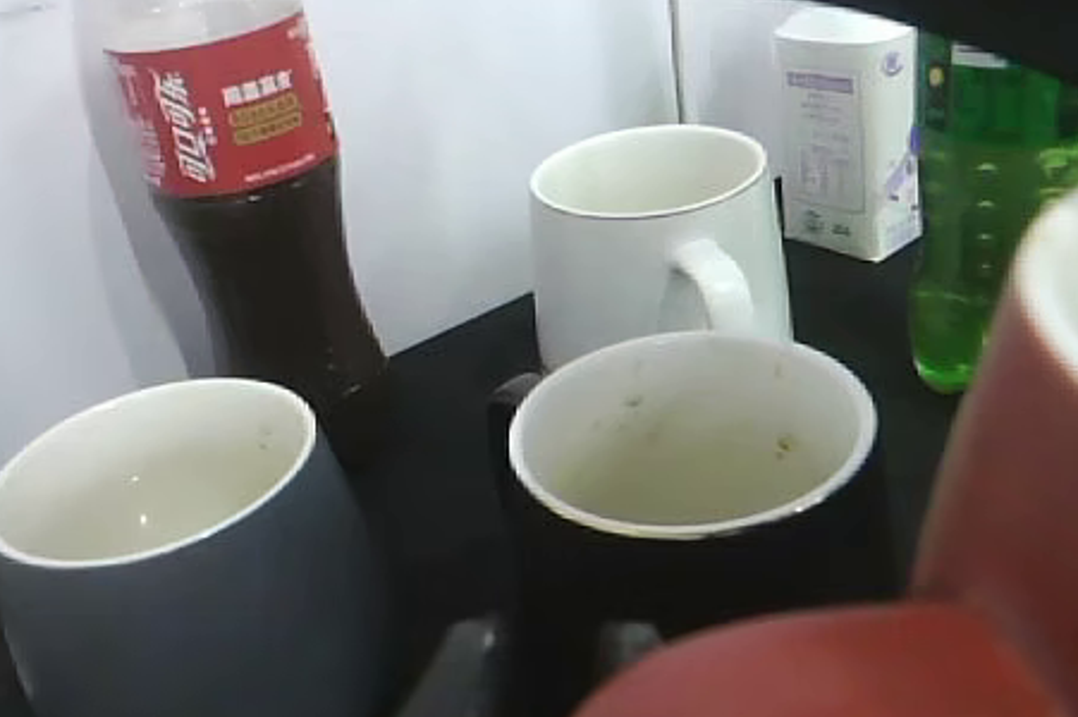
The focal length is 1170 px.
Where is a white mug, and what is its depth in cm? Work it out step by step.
Pixel: (656, 237)
Edges: (533, 256), (777, 226)
Apparent span = sqrt((777 - 533)^2 + (256 - 226)^2) = 246 px
True span: about 8.0 cm
Distance from the camera = focal length * true span / apparent span = 1170 * 8.0 / 246 = 38.0 cm
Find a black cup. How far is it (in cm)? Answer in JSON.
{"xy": [696, 481], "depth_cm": 29.8}
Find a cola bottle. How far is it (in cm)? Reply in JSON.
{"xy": [237, 170], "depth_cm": 34.6}
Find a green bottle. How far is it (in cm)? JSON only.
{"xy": [990, 194], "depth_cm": 35.7}
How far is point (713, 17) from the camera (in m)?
0.523
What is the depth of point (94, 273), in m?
0.400
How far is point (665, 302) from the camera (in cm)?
36.7
